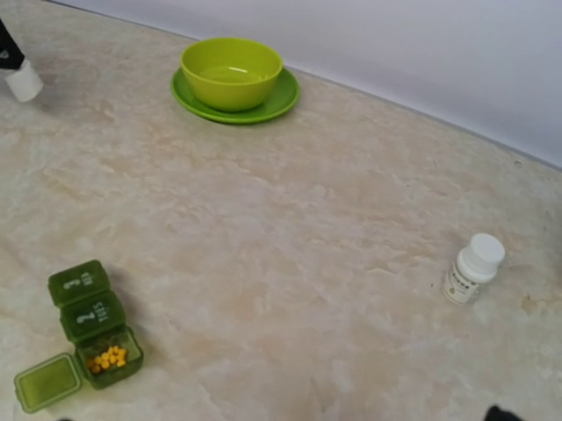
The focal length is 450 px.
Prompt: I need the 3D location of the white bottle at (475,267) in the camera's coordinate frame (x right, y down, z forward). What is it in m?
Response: (0.151, 0.044, 0.323)

